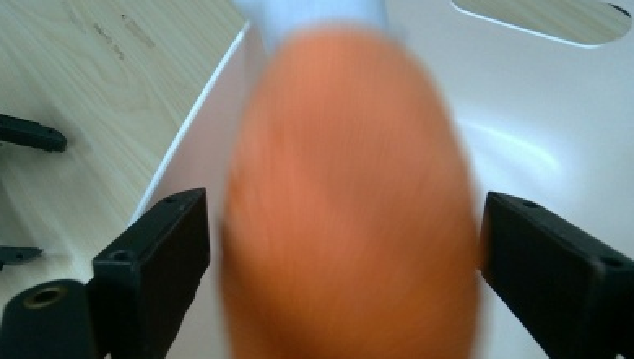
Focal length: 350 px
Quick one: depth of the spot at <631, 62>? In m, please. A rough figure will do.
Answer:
0.18
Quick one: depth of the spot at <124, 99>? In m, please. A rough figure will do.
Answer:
0.28
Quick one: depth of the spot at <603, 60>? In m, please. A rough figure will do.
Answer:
0.18
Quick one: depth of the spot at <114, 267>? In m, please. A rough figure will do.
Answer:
0.06
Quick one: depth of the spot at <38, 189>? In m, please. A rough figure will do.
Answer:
0.25
